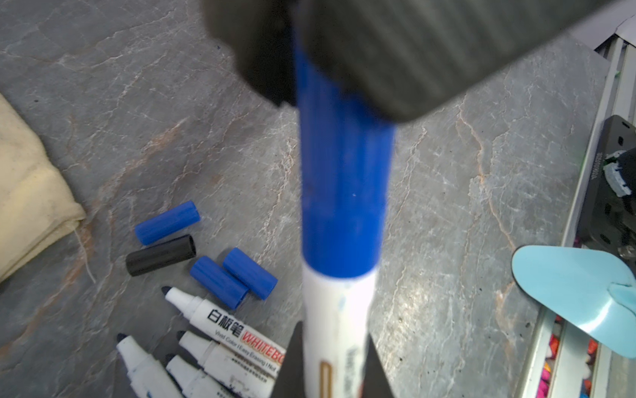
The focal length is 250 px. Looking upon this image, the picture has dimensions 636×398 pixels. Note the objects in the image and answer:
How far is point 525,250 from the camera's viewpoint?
0.211 metres

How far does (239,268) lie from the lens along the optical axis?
0.159 meters

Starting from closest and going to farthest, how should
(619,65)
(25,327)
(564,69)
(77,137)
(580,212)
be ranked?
(25,327), (77,137), (580,212), (564,69), (619,65)

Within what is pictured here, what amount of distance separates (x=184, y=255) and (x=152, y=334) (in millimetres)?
42

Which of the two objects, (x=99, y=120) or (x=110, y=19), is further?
(x=110, y=19)

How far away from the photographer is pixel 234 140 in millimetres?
202

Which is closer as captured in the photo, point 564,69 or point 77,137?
point 77,137

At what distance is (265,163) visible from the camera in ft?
0.654

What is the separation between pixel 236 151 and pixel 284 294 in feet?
0.343

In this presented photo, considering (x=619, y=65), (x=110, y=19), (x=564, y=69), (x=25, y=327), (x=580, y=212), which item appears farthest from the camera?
(x=619, y=65)

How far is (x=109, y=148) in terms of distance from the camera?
0.182m

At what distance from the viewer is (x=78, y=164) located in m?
0.175

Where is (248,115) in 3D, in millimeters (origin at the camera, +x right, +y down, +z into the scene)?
(-57, -65, 212)

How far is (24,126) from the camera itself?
168mm

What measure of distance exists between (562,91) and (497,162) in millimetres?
177

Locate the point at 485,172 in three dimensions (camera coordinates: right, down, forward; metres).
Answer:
(0.159, -0.024, 0.237)

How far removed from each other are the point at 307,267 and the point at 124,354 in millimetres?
146

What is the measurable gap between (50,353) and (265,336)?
108mm

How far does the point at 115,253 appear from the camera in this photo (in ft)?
0.526

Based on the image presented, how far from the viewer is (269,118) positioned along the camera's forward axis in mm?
215

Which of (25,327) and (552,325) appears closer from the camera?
(25,327)

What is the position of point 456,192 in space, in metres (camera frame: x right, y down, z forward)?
(0.123, -0.005, 0.223)

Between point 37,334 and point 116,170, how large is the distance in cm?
9.2
